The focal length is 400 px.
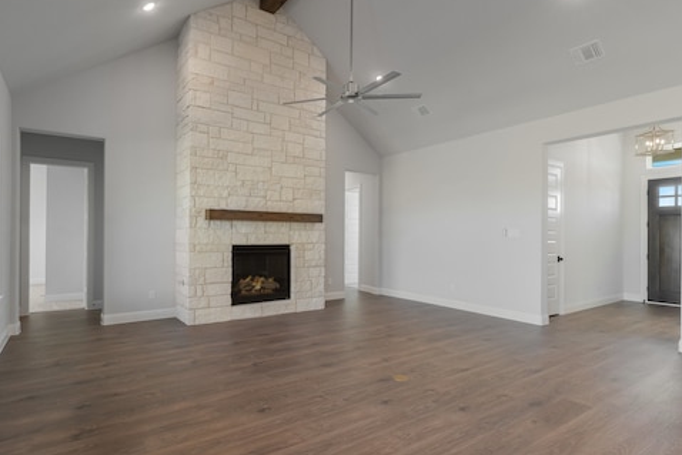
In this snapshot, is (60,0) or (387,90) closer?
(60,0)

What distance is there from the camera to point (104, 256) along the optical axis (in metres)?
5.00

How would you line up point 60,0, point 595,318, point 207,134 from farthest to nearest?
point 595,318
point 207,134
point 60,0

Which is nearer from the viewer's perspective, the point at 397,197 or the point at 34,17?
the point at 34,17

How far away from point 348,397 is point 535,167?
14.6 ft

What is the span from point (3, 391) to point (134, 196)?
3.03m

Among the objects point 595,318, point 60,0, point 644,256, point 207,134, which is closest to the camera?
point 60,0

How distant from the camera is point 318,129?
6486 mm

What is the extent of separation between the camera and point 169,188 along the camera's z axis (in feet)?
18.3

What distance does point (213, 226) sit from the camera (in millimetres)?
5339

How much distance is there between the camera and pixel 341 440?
7.83ft

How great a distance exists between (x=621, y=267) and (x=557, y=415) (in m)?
6.55

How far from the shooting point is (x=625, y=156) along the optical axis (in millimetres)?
8243

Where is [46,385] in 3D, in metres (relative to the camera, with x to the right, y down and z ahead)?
(-2.37, 1.27, 2.94)

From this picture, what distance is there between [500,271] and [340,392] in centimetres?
404

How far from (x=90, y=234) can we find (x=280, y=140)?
340cm

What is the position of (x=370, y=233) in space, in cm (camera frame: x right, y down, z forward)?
(57, 13, 865)

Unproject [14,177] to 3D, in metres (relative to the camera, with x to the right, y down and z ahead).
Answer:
(-4.00, -0.61, 4.51)

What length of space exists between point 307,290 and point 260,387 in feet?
10.6

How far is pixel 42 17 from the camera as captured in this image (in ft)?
10.6

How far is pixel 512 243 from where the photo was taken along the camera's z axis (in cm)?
619

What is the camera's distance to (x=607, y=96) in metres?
5.11

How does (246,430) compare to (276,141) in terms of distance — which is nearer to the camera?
(246,430)
